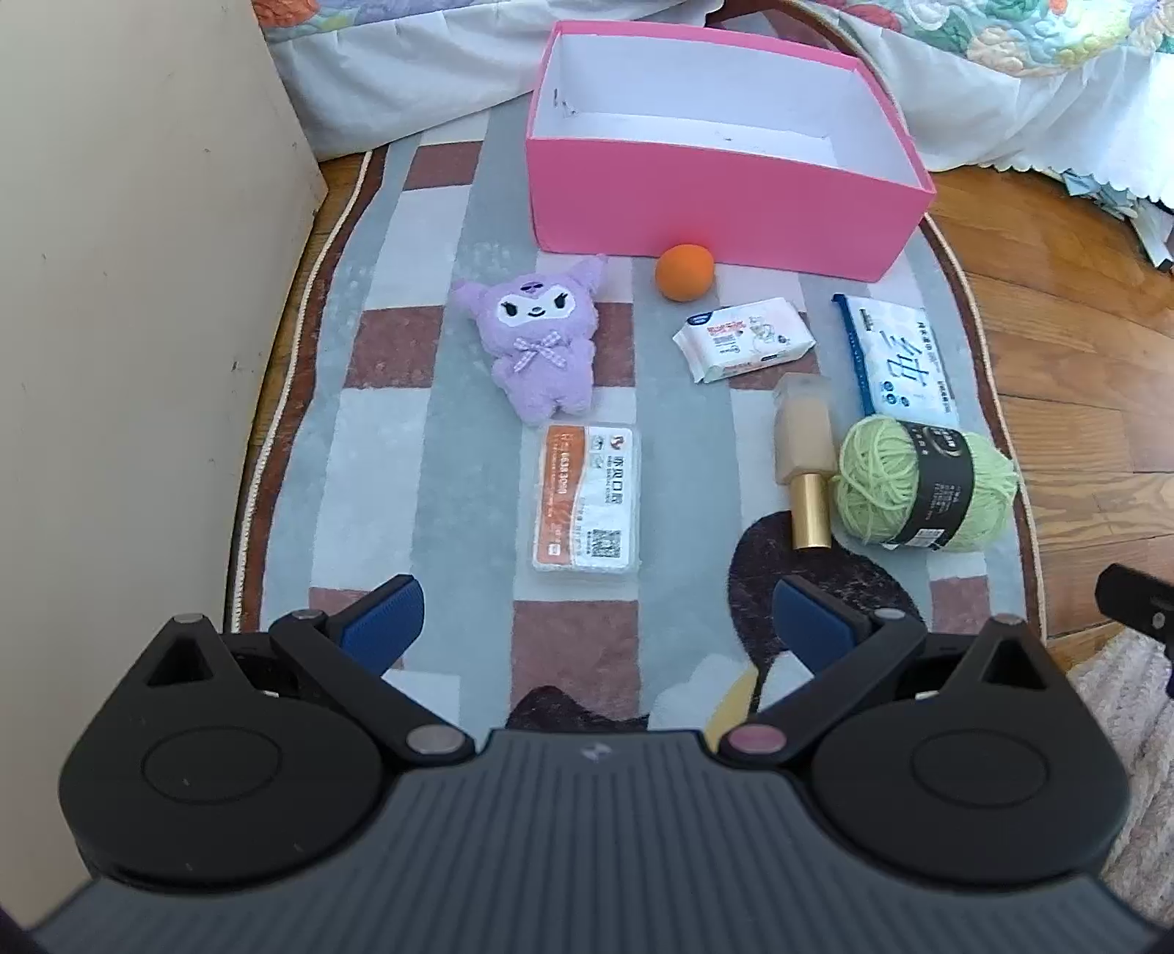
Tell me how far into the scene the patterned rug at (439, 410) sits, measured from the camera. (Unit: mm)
Approximately 355 mm
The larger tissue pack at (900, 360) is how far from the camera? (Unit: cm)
Approximately 35.3 cm
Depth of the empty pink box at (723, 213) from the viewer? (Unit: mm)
Approximately 352 mm
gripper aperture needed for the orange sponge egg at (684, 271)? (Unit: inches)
Approximately 1.7 in
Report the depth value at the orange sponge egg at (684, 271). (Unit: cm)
Approximately 36.1 cm
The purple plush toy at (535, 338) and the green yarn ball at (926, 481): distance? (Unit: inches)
Approximately 9.7 in
